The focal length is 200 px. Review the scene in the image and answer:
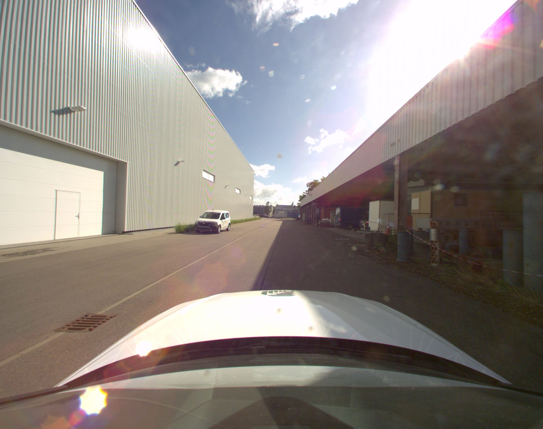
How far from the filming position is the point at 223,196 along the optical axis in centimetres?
3176

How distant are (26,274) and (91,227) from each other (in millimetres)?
7535

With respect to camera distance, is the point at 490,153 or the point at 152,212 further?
the point at 152,212

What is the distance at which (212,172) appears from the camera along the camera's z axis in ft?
88.2

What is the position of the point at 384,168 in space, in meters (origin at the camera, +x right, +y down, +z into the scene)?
(8.34, -3.35, 15.57)

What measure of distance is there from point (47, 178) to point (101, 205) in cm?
286

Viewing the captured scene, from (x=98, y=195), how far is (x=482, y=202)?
19.1 m

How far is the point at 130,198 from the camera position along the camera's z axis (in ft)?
42.4

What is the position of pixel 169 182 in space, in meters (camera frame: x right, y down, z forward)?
(-8.94, -2.60, 17.12)

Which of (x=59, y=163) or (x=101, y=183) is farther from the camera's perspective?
(x=101, y=183)

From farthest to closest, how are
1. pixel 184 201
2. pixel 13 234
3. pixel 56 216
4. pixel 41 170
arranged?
pixel 184 201, pixel 56 216, pixel 41 170, pixel 13 234

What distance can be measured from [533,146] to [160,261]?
56.5 feet

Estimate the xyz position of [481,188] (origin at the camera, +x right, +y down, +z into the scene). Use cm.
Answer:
(911, -106, 896)

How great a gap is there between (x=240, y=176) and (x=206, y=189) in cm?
1856

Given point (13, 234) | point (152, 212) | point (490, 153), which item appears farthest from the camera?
point (152, 212)

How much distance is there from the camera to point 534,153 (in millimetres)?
10647

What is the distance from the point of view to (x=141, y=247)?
8.73 m

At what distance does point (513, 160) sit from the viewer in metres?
11.7

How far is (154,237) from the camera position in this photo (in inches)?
464

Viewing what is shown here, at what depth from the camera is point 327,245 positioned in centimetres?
1009

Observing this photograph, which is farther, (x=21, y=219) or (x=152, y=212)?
(x=152, y=212)

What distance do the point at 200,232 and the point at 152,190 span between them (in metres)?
4.60

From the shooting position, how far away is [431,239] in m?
6.01
